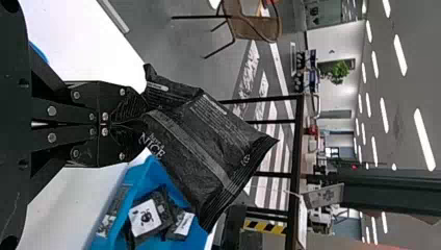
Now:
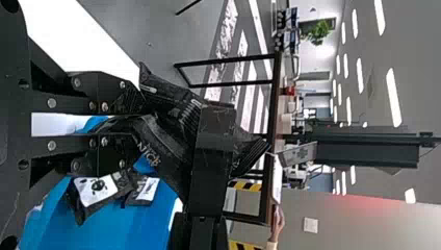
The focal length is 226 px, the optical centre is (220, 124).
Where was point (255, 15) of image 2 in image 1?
[275, 56]
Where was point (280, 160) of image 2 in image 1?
[305, 202]
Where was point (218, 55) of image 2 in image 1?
[241, 94]
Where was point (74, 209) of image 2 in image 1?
[126, 238]
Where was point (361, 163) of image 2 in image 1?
[394, 209]
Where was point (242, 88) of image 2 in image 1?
[263, 126]
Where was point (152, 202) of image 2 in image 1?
[186, 237]
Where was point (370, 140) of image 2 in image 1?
[403, 184]
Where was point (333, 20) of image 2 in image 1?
[352, 60]
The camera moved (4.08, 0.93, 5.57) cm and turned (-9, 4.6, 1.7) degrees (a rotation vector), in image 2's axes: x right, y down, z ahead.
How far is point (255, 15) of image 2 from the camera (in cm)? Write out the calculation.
Match in image 1: (275, 56)
Lens distortion: small
Without the rotation = (275, 56) rotated by (9, -4.6, -1.7) degrees = (256, 15)
Disparity in x = 256 - 255 = 1 px, too small to triangulate
Depth ≈ 499.7 cm
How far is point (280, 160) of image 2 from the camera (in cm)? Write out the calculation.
Match in image 1: (305, 202)
Lens distortion: small
Without the rotation = (305, 202) rotated by (9, -4.6, -1.7) degrees = (284, 160)
Disparity in x = 284 - 280 = 4 px, too small to triangulate
Depth ≈ 141.9 cm
